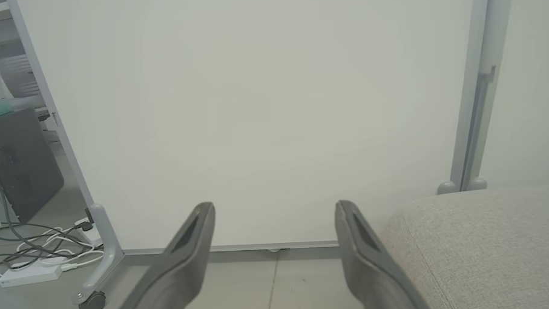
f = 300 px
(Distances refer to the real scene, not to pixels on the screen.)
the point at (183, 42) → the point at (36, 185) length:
136.0cm.
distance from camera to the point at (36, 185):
147.1cm.
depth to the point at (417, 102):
67.7cm.
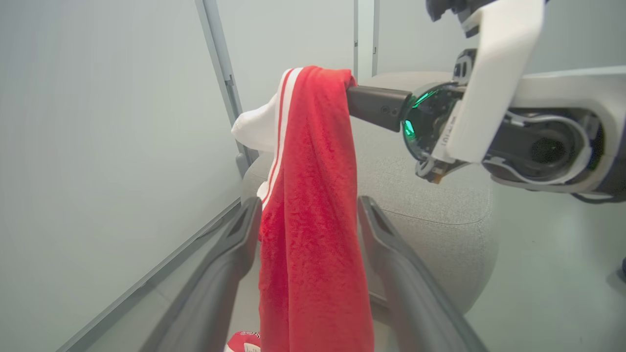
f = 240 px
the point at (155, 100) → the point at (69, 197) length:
29.1cm.
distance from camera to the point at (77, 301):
52.9cm.
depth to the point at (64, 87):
43.7cm.
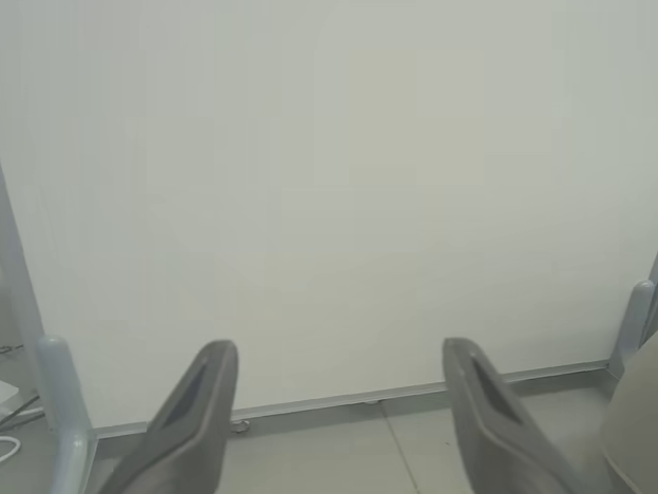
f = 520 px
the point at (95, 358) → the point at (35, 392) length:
35.7cm.
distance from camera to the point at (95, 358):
70.3cm.
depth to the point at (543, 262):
80.9cm.
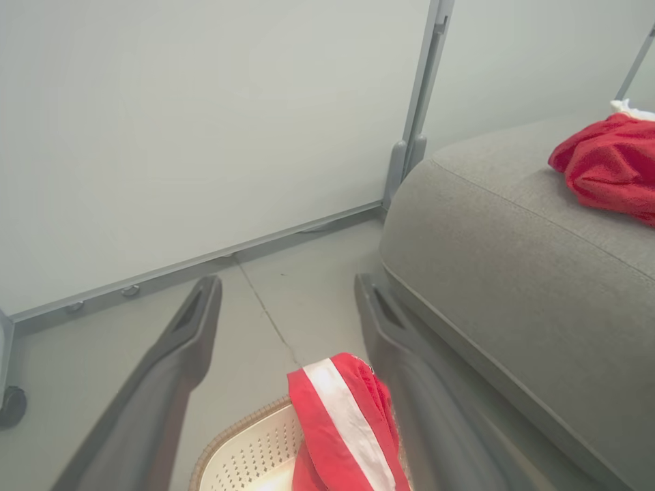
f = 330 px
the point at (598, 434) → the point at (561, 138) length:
43.5cm.
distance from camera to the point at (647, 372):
34.8cm.
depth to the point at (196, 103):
54.7cm.
